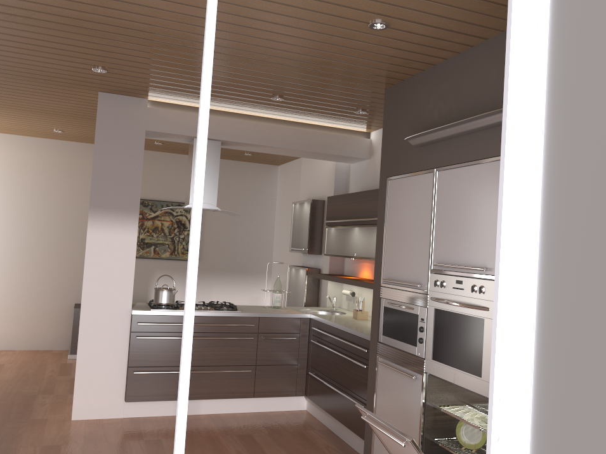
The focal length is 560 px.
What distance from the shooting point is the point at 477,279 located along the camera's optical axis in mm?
2960

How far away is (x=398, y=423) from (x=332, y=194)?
2.87 meters

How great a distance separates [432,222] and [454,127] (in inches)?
23.7

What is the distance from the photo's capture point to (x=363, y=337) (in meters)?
4.21

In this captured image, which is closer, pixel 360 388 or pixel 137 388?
pixel 360 388

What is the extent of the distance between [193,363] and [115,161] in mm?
1843

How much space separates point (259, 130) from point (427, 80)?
1.99m

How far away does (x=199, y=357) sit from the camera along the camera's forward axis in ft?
15.9

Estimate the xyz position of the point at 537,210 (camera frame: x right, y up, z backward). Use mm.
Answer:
(794, 57, -1911)

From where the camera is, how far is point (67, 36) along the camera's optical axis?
3.39m

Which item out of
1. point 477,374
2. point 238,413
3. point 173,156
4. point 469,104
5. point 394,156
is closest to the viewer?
point 477,374

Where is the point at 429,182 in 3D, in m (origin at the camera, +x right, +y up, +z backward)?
(0.78, 0.28, -3.47)

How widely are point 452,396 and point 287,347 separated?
2013mm

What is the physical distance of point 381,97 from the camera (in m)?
4.29

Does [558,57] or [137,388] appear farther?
[137,388]

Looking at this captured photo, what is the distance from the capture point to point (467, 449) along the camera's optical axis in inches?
128

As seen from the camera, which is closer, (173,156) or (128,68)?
(128,68)

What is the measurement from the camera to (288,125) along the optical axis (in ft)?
17.3

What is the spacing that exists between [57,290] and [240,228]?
2.54 m

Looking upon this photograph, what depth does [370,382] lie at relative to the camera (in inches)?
157

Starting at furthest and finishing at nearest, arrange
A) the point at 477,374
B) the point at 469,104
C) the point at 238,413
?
the point at 238,413, the point at 469,104, the point at 477,374

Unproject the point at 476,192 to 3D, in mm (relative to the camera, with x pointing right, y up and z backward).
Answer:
(937, 187, -3035)

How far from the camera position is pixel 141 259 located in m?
7.61
